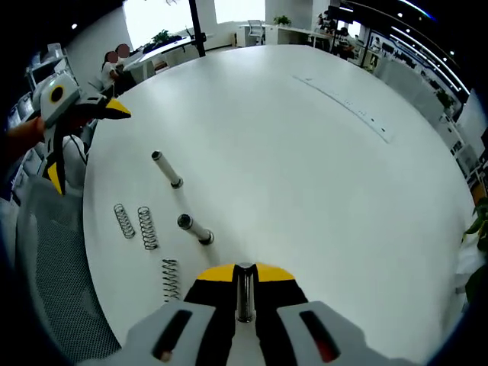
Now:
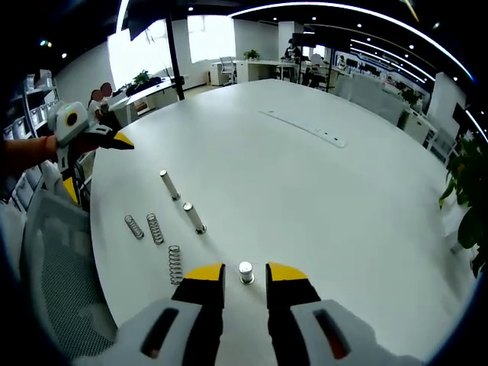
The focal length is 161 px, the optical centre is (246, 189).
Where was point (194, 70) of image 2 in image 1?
[219, 31]
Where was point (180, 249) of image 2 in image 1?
[175, 261]
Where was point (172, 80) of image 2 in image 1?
[192, 36]
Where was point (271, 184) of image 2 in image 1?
[305, 180]
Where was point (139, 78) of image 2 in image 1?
[159, 37]
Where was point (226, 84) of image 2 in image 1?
[253, 45]
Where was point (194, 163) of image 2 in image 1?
[205, 135]
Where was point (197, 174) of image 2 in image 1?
[206, 152]
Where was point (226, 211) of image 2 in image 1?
[240, 214]
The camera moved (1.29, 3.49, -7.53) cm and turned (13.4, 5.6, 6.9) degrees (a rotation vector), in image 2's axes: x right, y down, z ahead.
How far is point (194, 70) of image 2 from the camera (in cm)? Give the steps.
In image 1: (219, 31)
Lens distortion: too large to triangulate
Depth by eye ≈ 358.3 cm
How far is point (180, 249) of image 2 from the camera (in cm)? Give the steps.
In image 1: (175, 261)
Lens distortion: too large to triangulate
Depth by eye ≈ 19.7 cm
